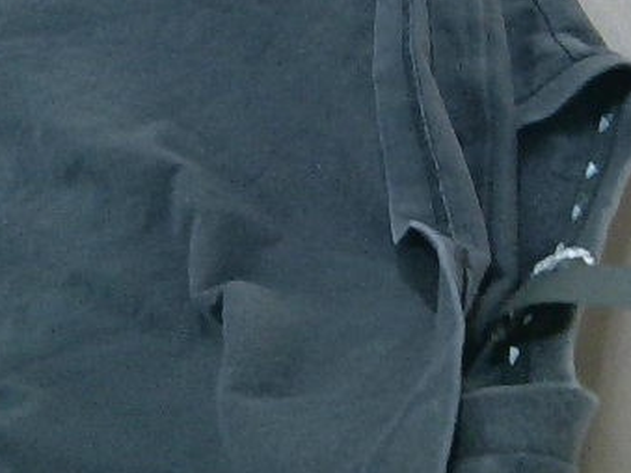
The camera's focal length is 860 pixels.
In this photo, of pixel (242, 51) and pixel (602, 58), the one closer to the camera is pixel (602, 58).
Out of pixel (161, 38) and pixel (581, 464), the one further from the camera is pixel (161, 38).
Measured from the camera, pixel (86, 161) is 41.2 cm away.
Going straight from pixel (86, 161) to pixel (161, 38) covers 7.1 cm.
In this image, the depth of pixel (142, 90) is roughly 41.5 cm.
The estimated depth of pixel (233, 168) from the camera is 37.9 cm.
